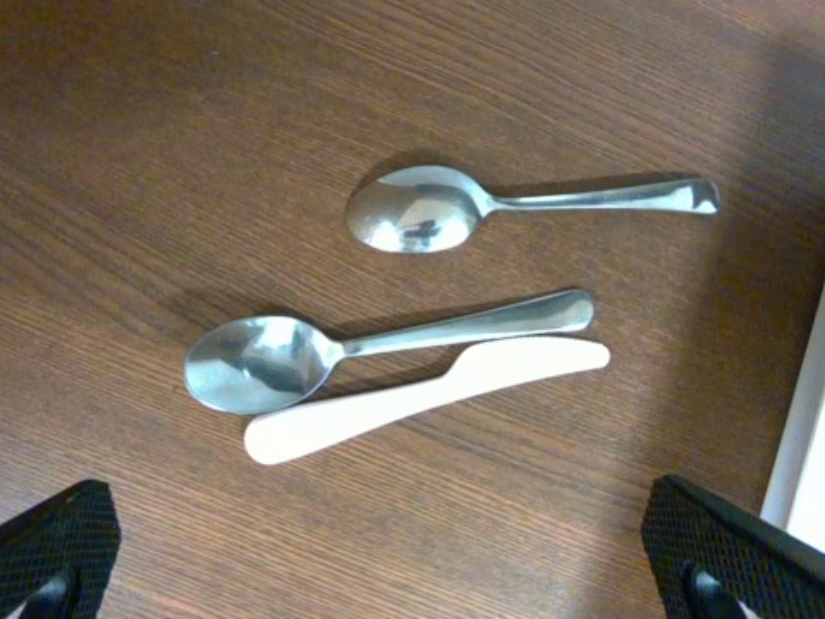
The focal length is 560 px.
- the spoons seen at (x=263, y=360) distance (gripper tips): 155 millimetres
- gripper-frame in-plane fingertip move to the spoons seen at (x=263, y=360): 52 millimetres left, 52 millimetres down
